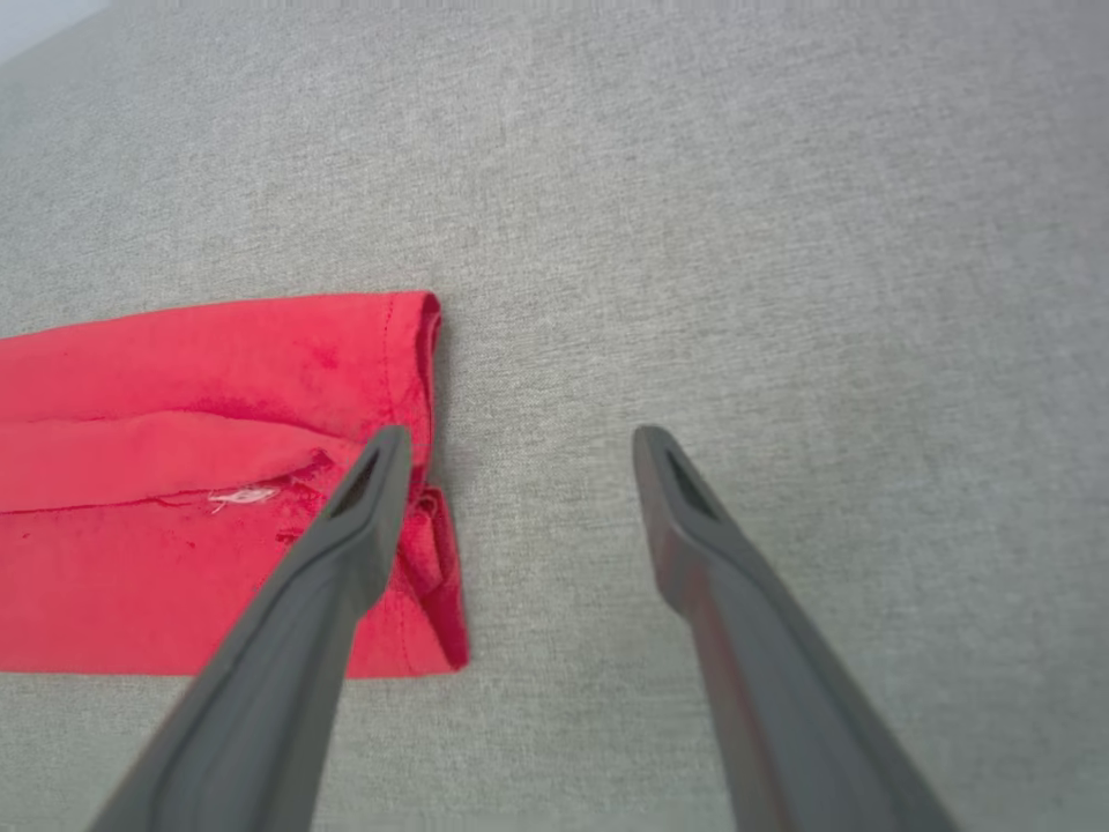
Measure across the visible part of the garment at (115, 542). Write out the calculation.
True span ≈ 14.1 cm
Opposite edges: (107, 321), (121, 672)
Apparent span = sqrt((121 - 107)^2 + (672 - 321)^2) = 351 px
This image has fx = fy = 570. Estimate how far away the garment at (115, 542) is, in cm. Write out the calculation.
Depth = focal length * true span / apparent span = 570 * 14.1 / 351 = 22.9 cm
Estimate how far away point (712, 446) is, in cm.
17.1
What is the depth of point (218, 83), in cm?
28.5
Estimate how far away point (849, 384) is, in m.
0.16
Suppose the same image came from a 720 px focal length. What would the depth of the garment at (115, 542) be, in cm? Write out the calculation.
Depth = focal length * true span / apparent span = 720 * 14.1 / 351 = 28.9 cm
